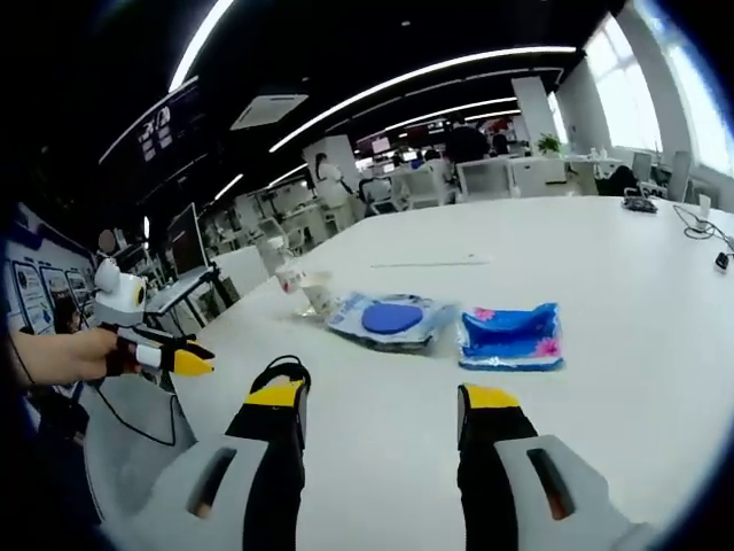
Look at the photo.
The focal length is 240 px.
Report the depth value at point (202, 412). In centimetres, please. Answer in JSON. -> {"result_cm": 29}
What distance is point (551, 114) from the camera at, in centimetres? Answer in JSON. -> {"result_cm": 322}
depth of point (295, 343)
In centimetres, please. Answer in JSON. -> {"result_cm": 42}
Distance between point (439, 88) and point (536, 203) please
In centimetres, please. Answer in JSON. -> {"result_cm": 535}
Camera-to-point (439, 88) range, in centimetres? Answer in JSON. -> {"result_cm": 411}
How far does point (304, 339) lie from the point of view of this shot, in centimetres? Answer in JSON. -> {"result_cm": 42}
